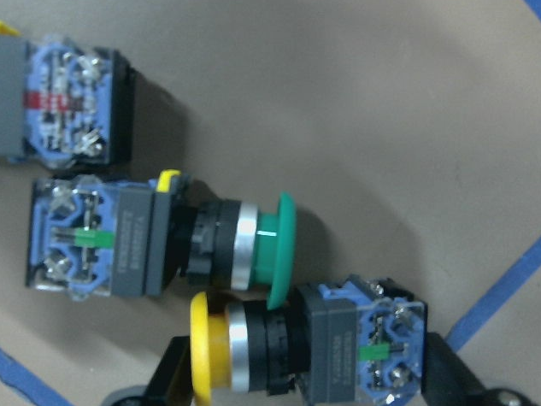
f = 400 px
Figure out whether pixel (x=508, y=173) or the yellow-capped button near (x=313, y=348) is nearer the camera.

The yellow-capped button near (x=313, y=348)

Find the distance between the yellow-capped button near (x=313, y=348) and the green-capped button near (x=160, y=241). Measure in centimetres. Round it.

Approx. 6 centimetres

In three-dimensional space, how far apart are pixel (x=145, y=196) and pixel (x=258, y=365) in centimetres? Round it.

Approx. 6 centimetres

